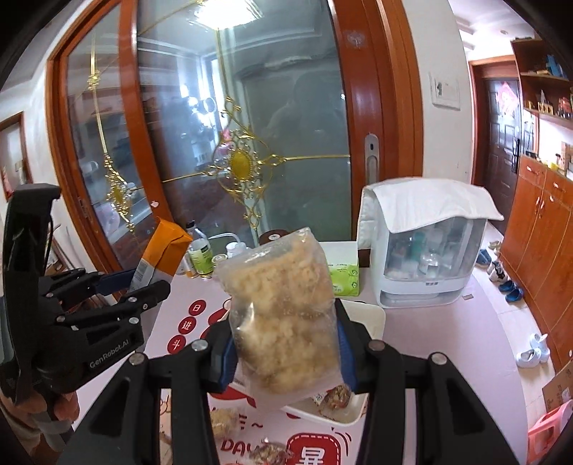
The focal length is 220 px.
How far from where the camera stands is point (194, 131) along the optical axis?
0.525m

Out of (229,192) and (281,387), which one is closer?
(281,387)

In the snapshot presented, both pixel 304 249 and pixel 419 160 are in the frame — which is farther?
pixel 419 160

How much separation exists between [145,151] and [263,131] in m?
0.401

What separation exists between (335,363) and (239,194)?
1.910ft

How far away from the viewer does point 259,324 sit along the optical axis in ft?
0.317

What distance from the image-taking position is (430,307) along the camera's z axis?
0.455 m

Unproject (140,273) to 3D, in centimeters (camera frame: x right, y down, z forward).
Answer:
(-13.7, 2.5, 17.1)

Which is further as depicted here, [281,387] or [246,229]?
[246,229]

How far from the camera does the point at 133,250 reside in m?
0.921

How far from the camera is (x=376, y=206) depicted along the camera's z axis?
453 mm

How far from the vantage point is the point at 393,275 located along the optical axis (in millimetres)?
420

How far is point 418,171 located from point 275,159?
1.212ft

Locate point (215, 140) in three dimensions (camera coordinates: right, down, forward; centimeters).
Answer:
(-20.0, -29.3, 53.3)

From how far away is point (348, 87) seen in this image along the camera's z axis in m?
0.396

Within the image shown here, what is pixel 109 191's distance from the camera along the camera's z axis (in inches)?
28.55

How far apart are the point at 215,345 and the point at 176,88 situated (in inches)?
27.05
